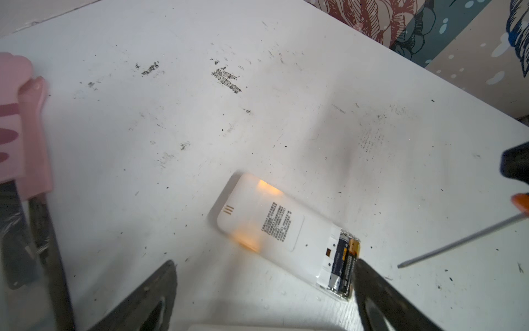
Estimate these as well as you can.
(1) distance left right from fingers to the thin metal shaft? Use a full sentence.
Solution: Lining my fingers up with the thin metal shaft takes a sideways move of 20.8 cm right.
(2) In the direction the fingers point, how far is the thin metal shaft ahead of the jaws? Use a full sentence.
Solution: The along-axis distance from the fingertips to the thin metal shaft works out to 7.7 cm.
